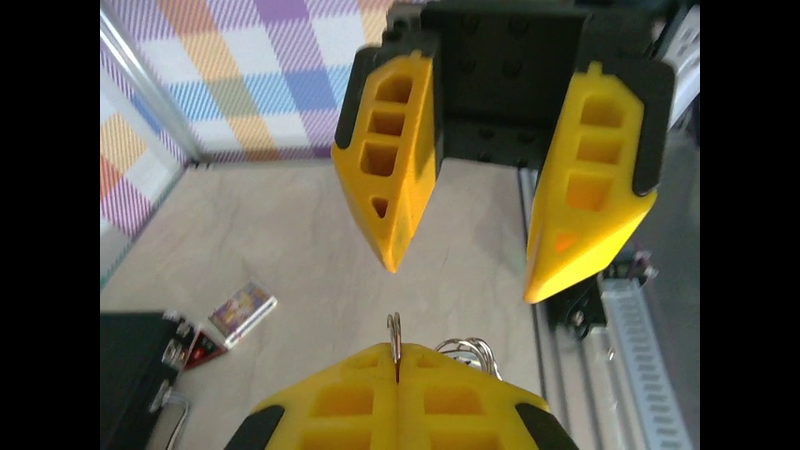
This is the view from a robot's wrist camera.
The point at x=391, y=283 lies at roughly 55.0 centimeters from the camera.
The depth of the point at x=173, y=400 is 47.2 centimeters.
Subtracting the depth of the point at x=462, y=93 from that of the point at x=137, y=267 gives 51.3 centimeters.
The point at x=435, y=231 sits 60.2 centimeters from the camera.
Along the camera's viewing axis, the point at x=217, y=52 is 69.8 centimeters out.
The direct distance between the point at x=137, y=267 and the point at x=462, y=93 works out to 72.1 centimeters.
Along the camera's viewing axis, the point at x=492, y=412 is 6.2 centimeters out.
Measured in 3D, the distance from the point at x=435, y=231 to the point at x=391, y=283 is 11.7 centimeters.
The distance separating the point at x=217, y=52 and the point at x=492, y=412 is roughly 81.4 centimeters.
